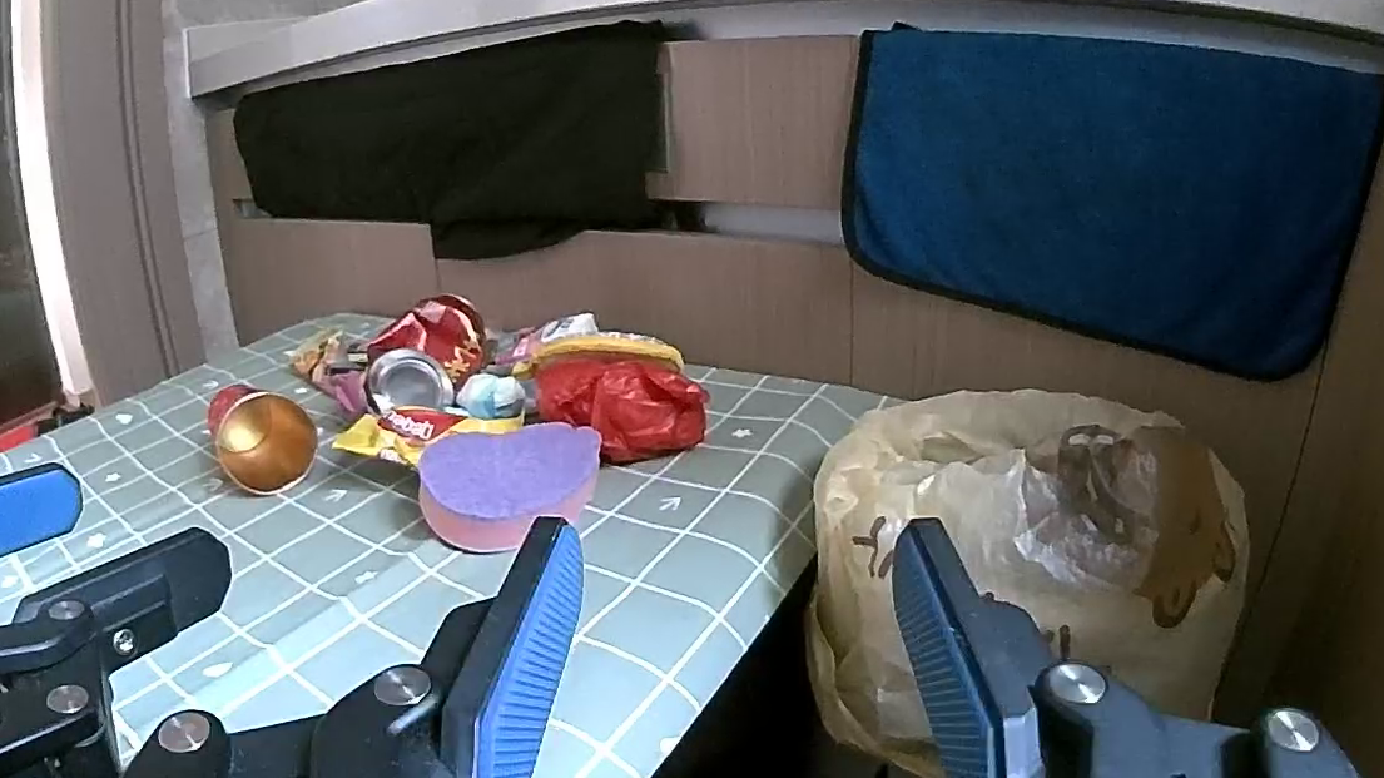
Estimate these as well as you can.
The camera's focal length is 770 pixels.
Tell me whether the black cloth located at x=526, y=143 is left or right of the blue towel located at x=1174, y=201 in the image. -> left
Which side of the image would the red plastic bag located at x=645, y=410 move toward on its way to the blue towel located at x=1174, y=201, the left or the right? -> right
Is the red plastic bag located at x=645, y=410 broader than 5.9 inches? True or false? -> false
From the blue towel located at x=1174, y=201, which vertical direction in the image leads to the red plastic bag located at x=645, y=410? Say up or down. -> down
